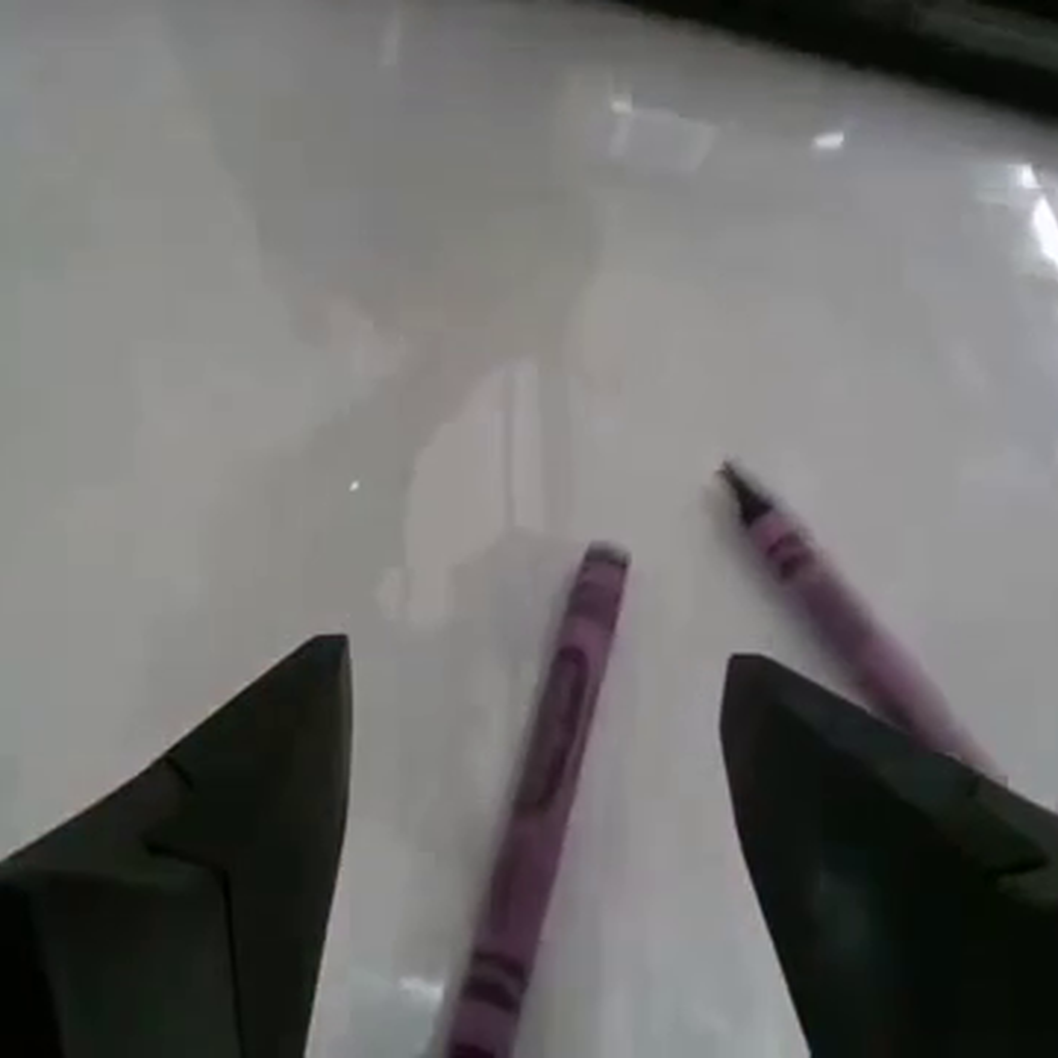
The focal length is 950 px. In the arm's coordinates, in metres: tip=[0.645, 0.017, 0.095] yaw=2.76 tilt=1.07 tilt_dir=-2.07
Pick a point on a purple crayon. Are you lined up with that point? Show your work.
Purple crayon: pixel (486, 1015)
Going straight down, the gripper lands at: (454, 841)
Error right in the image ≈ 0.004 m
Error up in the image ≈ -0.024 m
Image right, in the arm's axes = (cos(yaw), sin(yaw)) = (cos(2.76), sin(2.76)) = (-0.928, 0.372)
Image up, in the arm's axes = (-sin(yaw), cos(yaw)) = (-0.372, -0.928)
Move = error right · image right + error up · image up = 0.004 · (-0.928, 0.372) + (-0.024) · (-0.372, -0.928) = (0.005, 0.024) m
New position = tip + move = (0.645, 0.017) + (0.005, 0.024) = (0.650, 0.041) m
Distance to move = √(0.005² + 0.024²) = 0.025 m
Lined up (within 0.02 m)? 0.025 ≥ 0.02, so no
